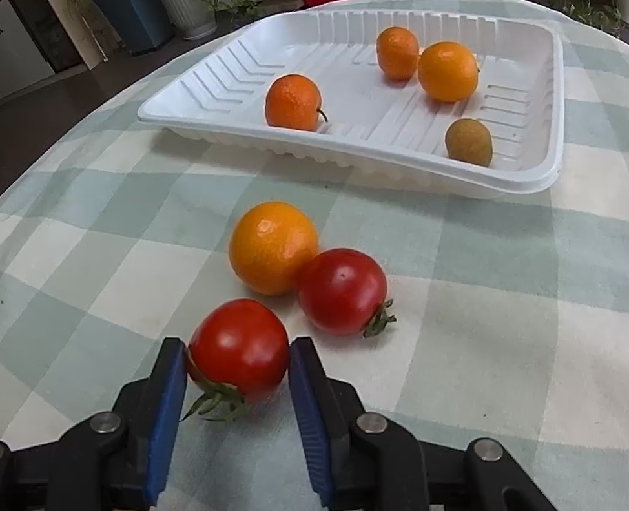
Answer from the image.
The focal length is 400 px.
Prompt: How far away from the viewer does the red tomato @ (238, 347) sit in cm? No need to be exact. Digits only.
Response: 11

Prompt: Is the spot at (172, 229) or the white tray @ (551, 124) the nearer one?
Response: white tray @ (551, 124)

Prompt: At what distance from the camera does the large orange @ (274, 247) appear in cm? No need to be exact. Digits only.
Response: 15

